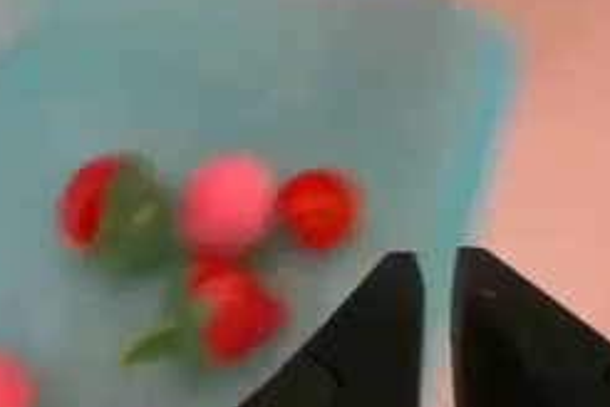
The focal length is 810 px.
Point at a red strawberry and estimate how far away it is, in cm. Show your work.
Position in the image: (85, 189)
Endpoints: (67, 243), (101, 158)
Span in pixels = √((101 - 67)² + (243 - 158)²) = 92 px
Physical span ≈ 2.8 cm
Depth = focal length · physical span / span in pixels = 810 · 2.8 / 92 = 24.7 cm
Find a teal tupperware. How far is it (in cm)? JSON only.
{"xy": [40, 35], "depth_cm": 29.2}
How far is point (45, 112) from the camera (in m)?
0.28
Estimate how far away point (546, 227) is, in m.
0.27
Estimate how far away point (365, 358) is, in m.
0.07
